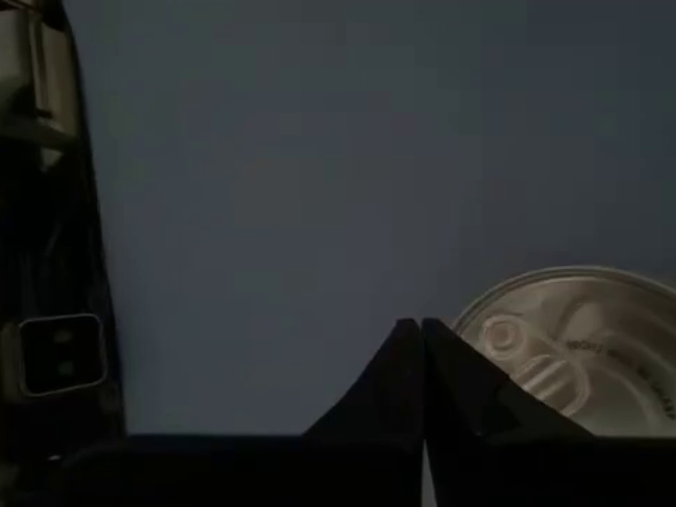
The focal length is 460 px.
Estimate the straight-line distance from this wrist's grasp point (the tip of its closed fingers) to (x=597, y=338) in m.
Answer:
0.063

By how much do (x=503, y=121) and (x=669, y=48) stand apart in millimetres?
51

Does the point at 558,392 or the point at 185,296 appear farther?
the point at 185,296

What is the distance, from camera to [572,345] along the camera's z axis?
134 mm

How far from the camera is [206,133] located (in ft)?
0.803

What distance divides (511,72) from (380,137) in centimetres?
5.4

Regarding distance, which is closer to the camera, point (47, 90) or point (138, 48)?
point (138, 48)

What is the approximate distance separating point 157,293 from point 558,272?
0.707 feet

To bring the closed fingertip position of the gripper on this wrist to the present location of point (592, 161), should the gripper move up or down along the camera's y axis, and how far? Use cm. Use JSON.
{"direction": "up", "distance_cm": 4.8}

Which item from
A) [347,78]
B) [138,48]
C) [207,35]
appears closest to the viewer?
[347,78]

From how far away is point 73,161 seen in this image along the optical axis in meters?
0.313

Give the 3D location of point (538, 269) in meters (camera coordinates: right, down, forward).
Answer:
(0.066, 0.005, 0.145)

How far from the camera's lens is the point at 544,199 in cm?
14.5

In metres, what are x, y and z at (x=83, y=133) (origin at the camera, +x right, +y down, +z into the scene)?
(-0.169, -0.080, 0.317)

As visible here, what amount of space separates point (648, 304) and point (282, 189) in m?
0.151

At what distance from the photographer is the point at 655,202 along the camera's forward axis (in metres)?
0.126

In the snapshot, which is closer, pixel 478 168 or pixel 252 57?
pixel 478 168

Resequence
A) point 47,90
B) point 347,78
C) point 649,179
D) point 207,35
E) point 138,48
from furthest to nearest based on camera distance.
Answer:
point 47,90 → point 138,48 → point 207,35 → point 347,78 → point 649,179

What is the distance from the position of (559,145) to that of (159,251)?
0.705ft

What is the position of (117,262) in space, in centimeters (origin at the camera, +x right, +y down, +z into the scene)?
(-13.5, 0.6, 29.1)

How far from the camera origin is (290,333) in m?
0.209

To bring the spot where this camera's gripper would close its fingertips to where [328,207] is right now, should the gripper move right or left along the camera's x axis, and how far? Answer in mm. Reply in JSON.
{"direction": "left", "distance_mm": 22}

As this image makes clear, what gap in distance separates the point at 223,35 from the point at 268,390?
7.04 inches

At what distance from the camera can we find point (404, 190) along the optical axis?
17.6cm

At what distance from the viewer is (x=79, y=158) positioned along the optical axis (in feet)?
1.026

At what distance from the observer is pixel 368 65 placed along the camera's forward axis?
0.187 m

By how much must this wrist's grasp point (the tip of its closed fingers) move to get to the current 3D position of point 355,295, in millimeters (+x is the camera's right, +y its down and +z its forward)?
(-11, -2, 80)
